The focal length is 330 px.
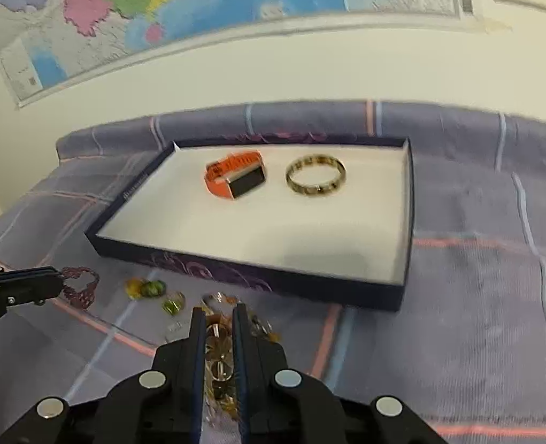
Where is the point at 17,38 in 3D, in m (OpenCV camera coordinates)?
(-0.527, -0.417, 0.465)

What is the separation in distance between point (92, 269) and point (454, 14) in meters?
0.483

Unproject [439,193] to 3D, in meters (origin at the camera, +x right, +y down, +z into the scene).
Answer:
(0.161, -0.028, 0.286)

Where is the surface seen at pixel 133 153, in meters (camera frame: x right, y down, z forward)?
(-0.220, -0.112, 0.483)

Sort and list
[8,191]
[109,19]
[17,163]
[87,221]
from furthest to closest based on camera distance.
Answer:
[8,191]
[17,163]
[109,19]
[87,221]

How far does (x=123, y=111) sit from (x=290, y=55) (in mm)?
326

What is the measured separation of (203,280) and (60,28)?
0.547m

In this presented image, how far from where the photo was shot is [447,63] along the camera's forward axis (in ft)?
1.025

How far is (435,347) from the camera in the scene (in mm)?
181

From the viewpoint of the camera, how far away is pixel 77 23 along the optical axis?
1.374 feet

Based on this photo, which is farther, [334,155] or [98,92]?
[98,92]

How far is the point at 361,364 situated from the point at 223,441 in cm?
9.5

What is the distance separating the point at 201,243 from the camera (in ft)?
0.968

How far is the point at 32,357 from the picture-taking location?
0.707 feet

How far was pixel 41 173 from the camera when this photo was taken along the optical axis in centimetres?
77.1

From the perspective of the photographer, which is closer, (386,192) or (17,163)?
(386,192)

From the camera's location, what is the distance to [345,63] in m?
0.361

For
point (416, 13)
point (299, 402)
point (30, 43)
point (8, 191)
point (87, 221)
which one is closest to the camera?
point (299, 402)

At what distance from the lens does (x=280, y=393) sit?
0.244 feet

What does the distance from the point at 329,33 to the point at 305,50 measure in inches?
1.53

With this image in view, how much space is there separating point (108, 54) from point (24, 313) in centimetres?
43.0

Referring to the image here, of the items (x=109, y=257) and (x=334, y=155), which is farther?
(x=334, y=155)

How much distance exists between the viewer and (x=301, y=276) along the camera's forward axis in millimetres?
215
